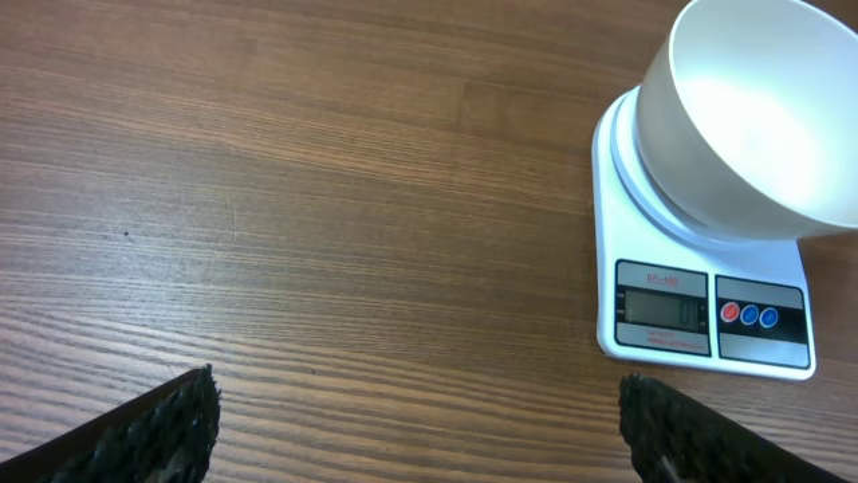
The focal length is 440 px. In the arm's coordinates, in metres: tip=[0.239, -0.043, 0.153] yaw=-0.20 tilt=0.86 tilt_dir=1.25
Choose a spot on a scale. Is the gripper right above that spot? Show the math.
Scale: pixel (704, 302)
Where the gripper would land: (386, 413)
Gap right in the image: about 0.205 m
Gap up in the image: about 0.070 m
Image right, in the arm's axes = (cos(yaw), sin(yaw)) = (cos(-0.20), sin(-0.20)) = (0.980, -0.199)
Image up, in the arm's axes = (-sin(yaw), cos(yaw)) = (0.199, 0.980)
Move = gap right * image right + gap up * image up = 0.205 * (0.980, -0.199) + 0.070 * (0.199, 0.980) = (0.215, 0.028) m
Target = tip + move = (0.239, -0.043) + (0.215, 0.028) = (0.454, -0.015) m
Distance to move = sqrt(0.215^2 + 0.028^2) = 0.217 m
Lined up (within 0.02 m)? 0.217 >= 0.02, so no
